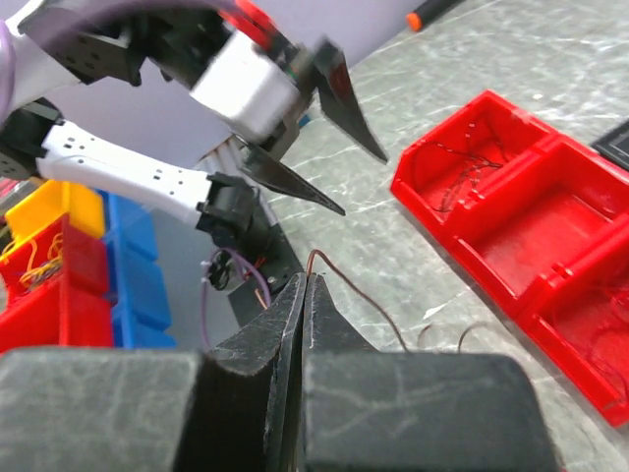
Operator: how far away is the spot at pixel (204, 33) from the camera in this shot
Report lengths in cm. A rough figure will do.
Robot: 27 centimetres
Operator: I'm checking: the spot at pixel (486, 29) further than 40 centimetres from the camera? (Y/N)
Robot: Y
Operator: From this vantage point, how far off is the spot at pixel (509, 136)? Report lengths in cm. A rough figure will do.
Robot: 51 centimetres
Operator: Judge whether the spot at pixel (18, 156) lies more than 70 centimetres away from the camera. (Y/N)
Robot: N
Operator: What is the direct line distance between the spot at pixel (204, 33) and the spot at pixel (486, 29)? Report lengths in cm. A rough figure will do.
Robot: 59 centimetres
